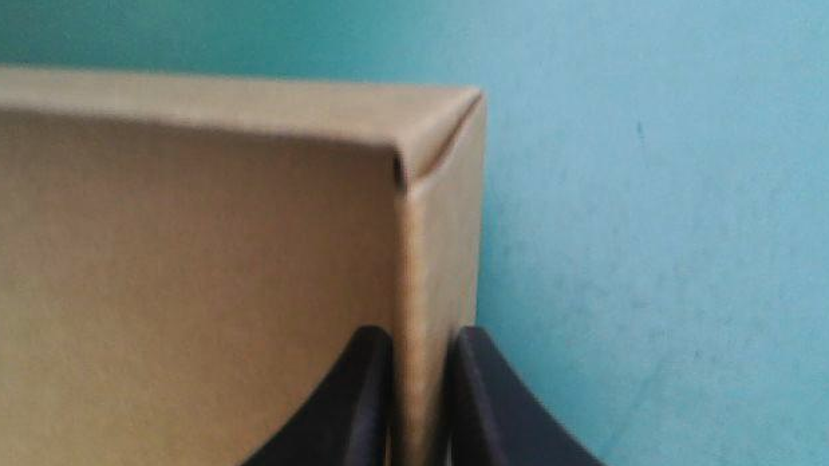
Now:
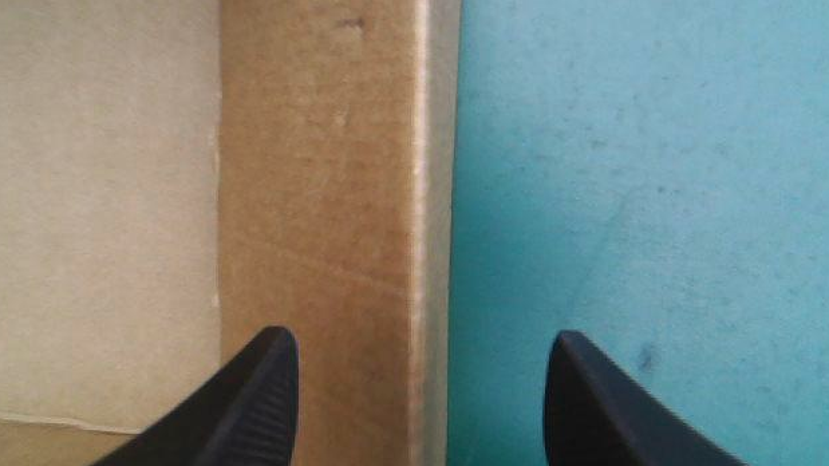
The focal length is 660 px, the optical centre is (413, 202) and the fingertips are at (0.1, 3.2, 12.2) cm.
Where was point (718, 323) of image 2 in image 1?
out of view
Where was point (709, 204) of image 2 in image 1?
[744, 374]
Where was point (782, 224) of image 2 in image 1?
[817, 403]
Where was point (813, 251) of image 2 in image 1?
out of view
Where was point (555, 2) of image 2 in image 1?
[603, 175]
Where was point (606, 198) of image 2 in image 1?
[643, 357]
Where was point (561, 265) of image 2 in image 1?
[597, 417]
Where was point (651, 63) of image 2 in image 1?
[691, 238]
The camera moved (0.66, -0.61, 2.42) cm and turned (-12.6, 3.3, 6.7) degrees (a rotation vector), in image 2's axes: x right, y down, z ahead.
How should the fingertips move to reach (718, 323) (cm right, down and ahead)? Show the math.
Match in image 1: out of view, so can't triangulate
Depth ≈ 22.4 cm
Right of the camera ≈ 10.2 cm
Down from the camera ≈ 4.1 cm
Offset = (right, down, depth) − fingertips = (10.2, 4.1, 22.4) − (0.1, 3.2, 12.2) = (10.1, 0.9, 10.2) cm
Would the fingertips close on that exact spot? no
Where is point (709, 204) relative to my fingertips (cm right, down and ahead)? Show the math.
Match in image 1: (744, 374)
Lens distortion: small, but the point shifts too little to triangulate reliably
Depth ≈ 22.3 cm
Right of the camera = (x − centre x) × depth / focal length = (709 − 413) × 22.3 / 660 = 10.0 cm
Down from the camera = (y − centre y) × depth / focal length = (204 − 202) × 22.3 / 660 = 0.1 cm
Offset = (right, down, depth) − fingertips = (10.0, 0.1, 22.3) − (0.1, 3.2, 12.2) = (9.9, -3.1, 10.1) cm
Would the fingertips close on that exact spot? no
